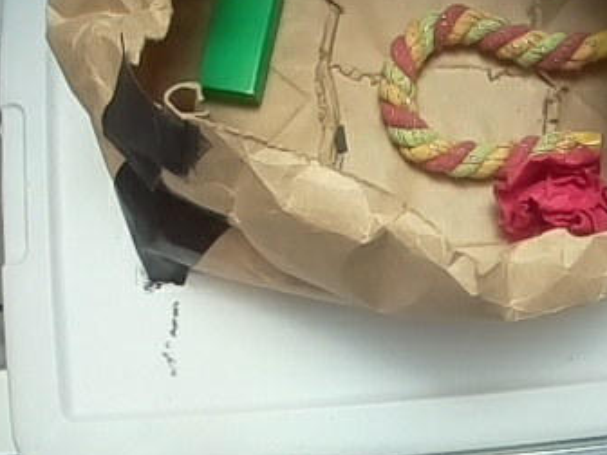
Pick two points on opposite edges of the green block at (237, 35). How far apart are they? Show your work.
Physical span ≈ 3.2 cm
Endpoints: (208, 29), (273, 43)
Span in the image = √((273 − 208)² + (43 − 29)²) = 66 px
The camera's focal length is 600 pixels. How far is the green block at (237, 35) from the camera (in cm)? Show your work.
Depth = focal length × physical span ÷ span in the image = 600 × 3.2 ÷ 66 = 29.1 cm
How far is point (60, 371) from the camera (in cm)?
28.6
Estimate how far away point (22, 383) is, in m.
0.28
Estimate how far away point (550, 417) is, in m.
0.28
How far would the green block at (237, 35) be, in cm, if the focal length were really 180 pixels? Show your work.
Depth = focal length × physical span ÷ span in the image = 180 × 3.2 ÷ 66 = 8.7 cm
